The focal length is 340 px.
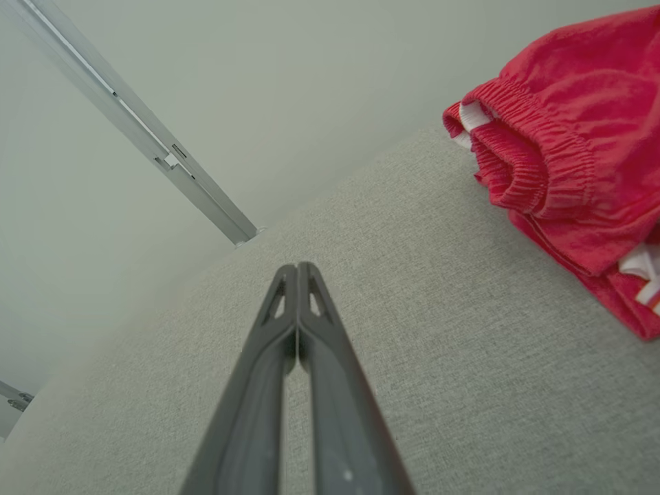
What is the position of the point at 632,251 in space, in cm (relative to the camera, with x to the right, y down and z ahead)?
(13.8, 0.2, 16.9)

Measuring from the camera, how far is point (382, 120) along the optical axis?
693 millimetres

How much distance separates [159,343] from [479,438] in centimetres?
35.4

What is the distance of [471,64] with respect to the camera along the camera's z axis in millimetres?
657

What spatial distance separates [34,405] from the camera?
1.666ft

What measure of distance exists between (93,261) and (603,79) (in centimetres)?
95.3

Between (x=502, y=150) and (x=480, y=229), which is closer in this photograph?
(x=502, y=150)

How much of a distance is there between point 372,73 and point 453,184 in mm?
440

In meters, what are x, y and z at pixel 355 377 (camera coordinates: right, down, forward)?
(0.005, 0.026, 0.068)

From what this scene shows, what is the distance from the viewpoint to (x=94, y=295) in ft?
2.746

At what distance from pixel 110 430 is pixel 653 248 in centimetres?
44.0

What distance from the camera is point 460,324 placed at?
0.211m

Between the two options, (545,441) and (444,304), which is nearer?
(545,441)

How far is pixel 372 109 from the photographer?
67.9cm

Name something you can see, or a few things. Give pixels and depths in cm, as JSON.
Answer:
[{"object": "waistband", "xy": [540, 165], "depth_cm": 18.2}]

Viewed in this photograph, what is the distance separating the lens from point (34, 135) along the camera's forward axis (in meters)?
0.606

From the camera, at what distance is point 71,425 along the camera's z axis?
0.369 m

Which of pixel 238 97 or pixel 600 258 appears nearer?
pixel 600 258
